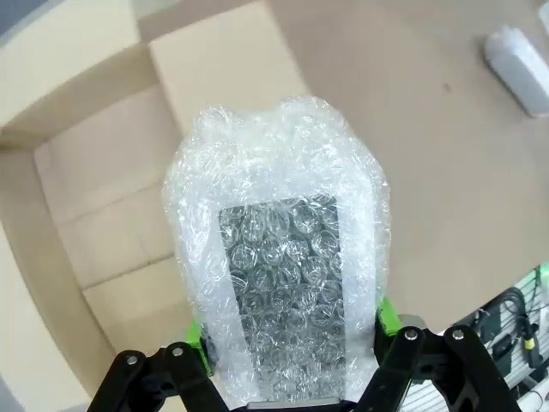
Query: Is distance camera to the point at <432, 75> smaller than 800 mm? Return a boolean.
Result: true
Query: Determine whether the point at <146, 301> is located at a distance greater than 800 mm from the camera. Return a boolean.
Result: false
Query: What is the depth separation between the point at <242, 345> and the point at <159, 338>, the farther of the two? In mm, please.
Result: The point at <159, 338> is 278 mm farther back.
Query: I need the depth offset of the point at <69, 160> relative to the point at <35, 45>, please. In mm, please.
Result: Around 115 mm deeper.
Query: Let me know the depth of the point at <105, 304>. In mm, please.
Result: That's 381 mm.
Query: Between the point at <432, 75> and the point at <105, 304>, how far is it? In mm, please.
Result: About 571 mm, straight-line.
